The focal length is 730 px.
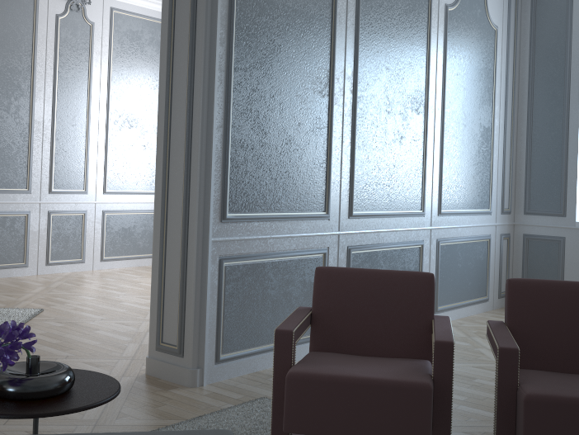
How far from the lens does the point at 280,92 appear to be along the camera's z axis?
3.65 m

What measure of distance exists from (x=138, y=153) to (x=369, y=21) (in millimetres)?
3895

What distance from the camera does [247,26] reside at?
3.45 m

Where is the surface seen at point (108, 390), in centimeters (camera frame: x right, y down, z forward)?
(-46, 44, 191)

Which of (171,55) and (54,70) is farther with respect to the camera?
(54,70)

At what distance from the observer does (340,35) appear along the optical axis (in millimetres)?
4003

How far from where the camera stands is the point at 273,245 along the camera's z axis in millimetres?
3690

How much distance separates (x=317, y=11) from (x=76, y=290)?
326cm

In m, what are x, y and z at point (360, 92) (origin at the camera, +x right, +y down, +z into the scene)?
(0.41, -0.72, 4.18)

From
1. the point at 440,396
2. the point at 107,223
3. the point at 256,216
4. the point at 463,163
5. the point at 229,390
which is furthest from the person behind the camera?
the point at 107,223

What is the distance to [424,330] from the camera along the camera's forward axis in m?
2.65

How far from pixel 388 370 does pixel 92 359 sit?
1973 mm

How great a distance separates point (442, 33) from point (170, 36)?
2.19 metres

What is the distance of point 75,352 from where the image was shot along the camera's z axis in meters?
3.92

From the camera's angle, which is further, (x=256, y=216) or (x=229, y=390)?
(x=256, y=216)

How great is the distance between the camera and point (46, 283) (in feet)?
20.6

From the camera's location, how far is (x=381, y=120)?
436cm

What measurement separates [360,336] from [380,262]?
1781 mm

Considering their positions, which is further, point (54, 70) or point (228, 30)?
point (54, 70)

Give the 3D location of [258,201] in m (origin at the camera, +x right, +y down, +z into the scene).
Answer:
(-0.15, -0.08, 3.59)

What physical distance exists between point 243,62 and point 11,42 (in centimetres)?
377

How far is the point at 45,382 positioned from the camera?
5.95 ft

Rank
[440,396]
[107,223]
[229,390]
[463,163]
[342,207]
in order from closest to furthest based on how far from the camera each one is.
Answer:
[440,396], [229,390], [342,207], [463,163], [107,223]
